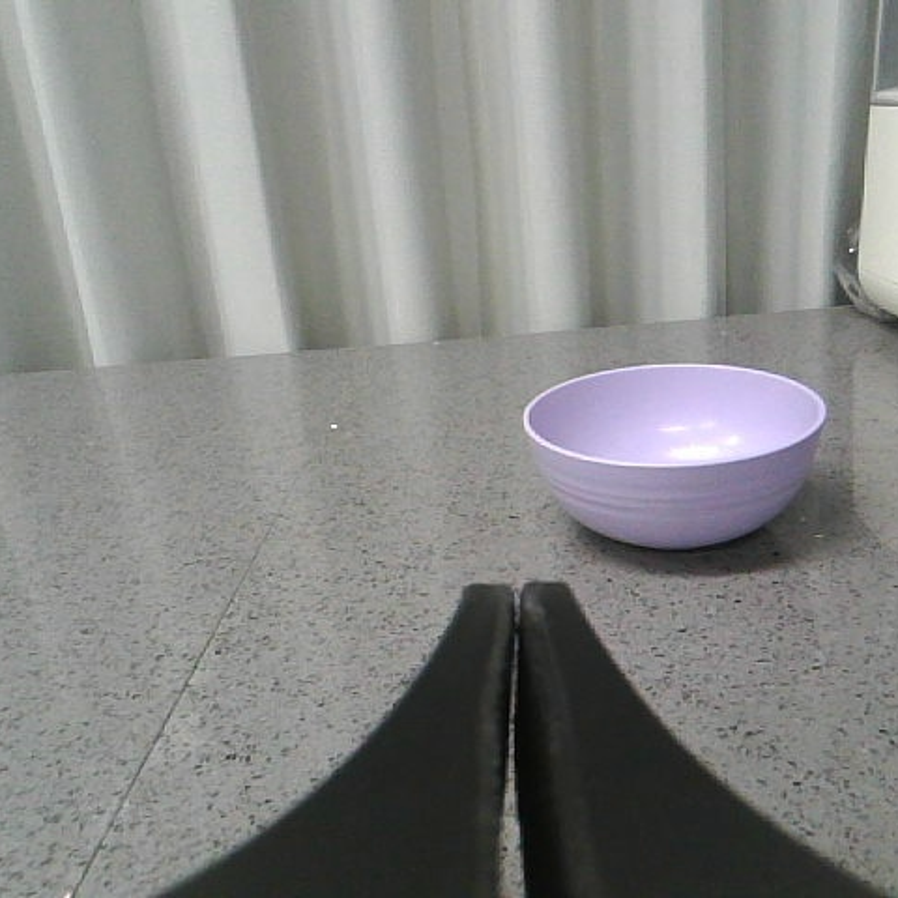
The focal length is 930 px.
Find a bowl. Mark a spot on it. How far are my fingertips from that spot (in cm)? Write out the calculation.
Where the fingertips would meet: at (520, 652), depth ≈ 12.0 cm
Bowl: at (655, 444), depth ≈ 48.0 cm
Ahead = object depth - fingertip depth = 48.0 - 12.0 = 36.0 cm
Right of the fingertips ≈ 7.0 cm
Down from the fingertips ≈ -1.8 cm
Distance = √(ahead² + right² + down²) = √(36.0² + 7.0² + (-1.8)²) = 36.7 cm
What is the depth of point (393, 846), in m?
0.064
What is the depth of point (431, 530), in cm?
46.1
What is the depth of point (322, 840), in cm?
6.5
